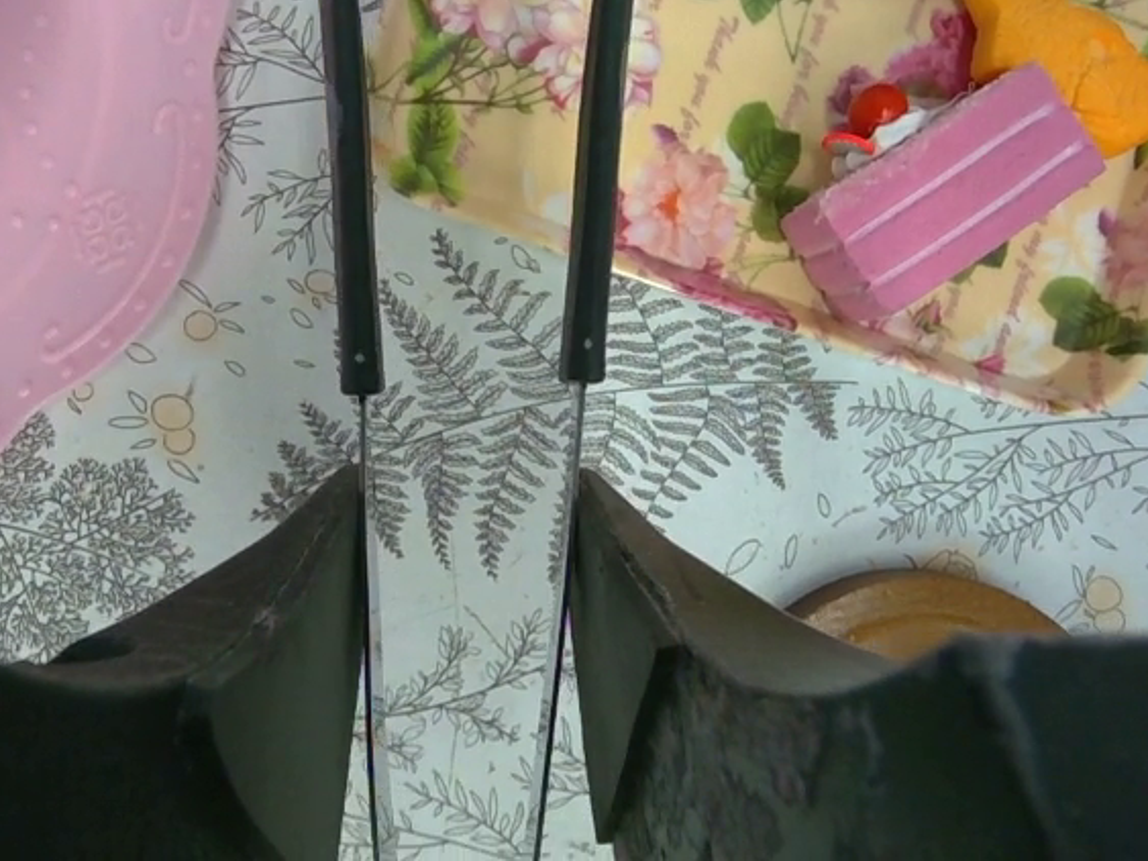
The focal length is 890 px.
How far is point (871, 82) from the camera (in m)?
0.234
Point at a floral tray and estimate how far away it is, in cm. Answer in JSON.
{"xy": [786, 15], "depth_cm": 23.4}
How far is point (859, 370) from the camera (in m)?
0.238
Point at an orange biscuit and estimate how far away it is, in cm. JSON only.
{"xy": [1038, 29], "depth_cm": 22.1}
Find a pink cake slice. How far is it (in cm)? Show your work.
Position in the image: (900, 227)
Opposite edges: (906, 142), (981, 256)
Apparent size = sqrt((981 - 906)**2 + (256 - 142)**2) = 136 px
Real size ~ 3.3 cm
Depth = focal length * real size / apparent size = 890 * 3.3 / 136 = 21.6 cm
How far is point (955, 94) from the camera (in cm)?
23.5
